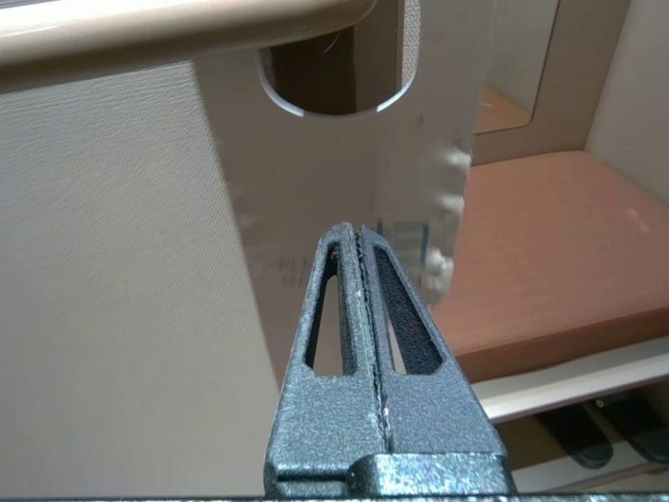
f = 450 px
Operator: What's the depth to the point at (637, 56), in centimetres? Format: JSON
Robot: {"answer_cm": 85.4}
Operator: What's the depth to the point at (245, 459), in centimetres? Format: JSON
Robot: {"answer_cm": 36.1}
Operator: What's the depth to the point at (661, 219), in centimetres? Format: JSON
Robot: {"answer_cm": 82.7}
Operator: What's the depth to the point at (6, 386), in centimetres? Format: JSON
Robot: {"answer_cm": 25.1}
